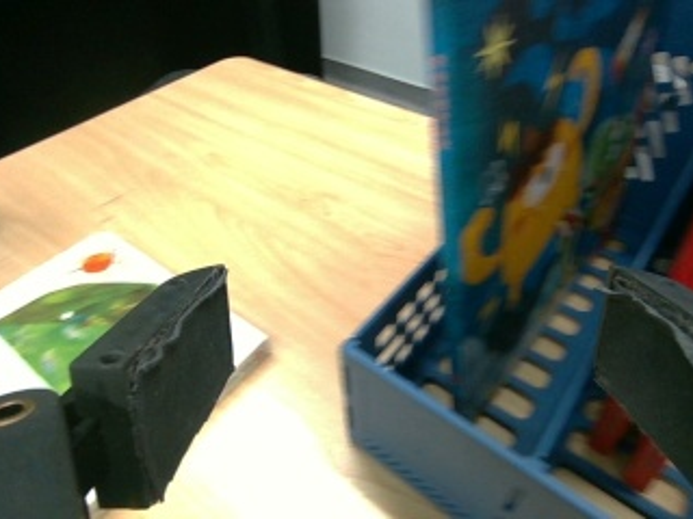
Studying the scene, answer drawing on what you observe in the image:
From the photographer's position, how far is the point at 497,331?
9.01 inches

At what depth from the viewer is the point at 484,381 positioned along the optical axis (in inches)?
9.47

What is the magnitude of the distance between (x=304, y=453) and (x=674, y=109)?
30.7 centimetres

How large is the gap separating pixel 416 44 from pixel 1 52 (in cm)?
119.5

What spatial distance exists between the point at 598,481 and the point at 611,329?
19.1 centimetres

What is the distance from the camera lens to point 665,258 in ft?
1.02

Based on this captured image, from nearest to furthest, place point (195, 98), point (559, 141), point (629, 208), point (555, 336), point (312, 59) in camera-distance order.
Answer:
point (559, 141) < point (555, 336) < point (629, 208) < point (195, 98) < point (312, 59)

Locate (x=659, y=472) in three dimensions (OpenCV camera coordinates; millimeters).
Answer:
(147, 100, 211)

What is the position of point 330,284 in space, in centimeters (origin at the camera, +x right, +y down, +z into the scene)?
(-1.1, 1.8, 33.8)

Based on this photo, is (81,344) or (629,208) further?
(629,208)

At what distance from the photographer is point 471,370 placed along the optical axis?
221mm

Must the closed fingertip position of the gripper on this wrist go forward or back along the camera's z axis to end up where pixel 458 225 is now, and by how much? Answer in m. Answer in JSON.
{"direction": "forward", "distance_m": 0.052}

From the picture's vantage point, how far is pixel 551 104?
18.4 centimetres

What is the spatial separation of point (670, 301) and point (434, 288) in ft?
0.57

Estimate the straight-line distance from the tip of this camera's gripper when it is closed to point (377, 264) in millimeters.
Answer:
237

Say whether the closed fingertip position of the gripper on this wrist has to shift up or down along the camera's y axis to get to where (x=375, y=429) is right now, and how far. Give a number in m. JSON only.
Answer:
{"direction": "down", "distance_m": 0.074}

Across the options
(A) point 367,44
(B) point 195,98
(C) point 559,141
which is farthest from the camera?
(A) point 367,44

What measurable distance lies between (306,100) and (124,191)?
0.723ft

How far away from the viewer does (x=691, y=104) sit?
278 mm

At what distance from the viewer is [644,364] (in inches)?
2.97

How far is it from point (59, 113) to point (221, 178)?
1328mm

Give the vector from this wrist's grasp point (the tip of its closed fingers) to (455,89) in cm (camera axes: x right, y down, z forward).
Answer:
(1.6, -5.6, 2.2)

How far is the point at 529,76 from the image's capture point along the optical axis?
16.3 centimetres

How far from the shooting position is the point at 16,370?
28.6 centimetres

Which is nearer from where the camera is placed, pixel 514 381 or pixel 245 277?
pixel 514 381

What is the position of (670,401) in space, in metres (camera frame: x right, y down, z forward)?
(0.050, 0.022, 0.070)

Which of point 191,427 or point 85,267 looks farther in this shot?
point 85,267
